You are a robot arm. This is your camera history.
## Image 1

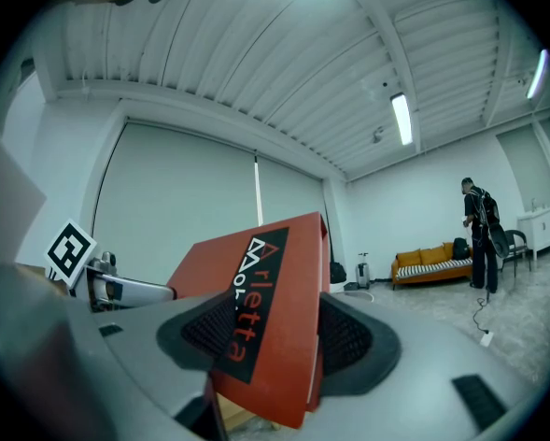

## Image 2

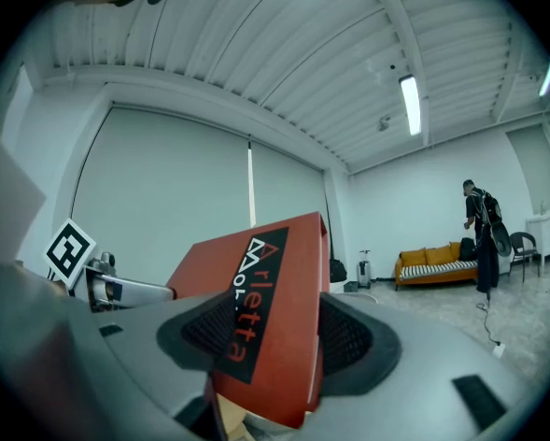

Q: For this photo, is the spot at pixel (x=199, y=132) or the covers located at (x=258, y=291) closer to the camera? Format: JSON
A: {"estimate": "covers located at (x=258, y=291)"}
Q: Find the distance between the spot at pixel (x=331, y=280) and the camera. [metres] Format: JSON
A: {"estimate_m": 2.12}
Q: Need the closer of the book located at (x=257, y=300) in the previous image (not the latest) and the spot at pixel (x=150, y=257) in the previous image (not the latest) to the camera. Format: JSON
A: {"estimate": "book located at (x=257, y=300) in the previous image (not the latest)"}
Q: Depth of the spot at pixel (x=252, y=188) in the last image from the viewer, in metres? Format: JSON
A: {"estimate_m": 1.62}
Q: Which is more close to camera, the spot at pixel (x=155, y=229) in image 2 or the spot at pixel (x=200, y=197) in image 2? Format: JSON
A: {"estimate": "spot at pixel (x=155, y=229) in image 2"}
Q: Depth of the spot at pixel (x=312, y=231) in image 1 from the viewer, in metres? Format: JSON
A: {"estimate_m": 0.12}
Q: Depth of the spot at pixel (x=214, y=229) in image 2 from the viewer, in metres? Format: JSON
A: {"estimate_m": 1.26}
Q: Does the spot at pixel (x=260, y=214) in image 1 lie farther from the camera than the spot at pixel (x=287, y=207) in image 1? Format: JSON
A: {"estimate": false}
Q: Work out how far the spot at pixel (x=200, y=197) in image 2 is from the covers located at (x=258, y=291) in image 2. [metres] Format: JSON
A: {"estimate_m": 1.35}
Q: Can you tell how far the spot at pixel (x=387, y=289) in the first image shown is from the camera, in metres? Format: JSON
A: {"estimate_m": 2.20}
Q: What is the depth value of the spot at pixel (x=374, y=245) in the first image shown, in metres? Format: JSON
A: {"estimate_m": 2.88}
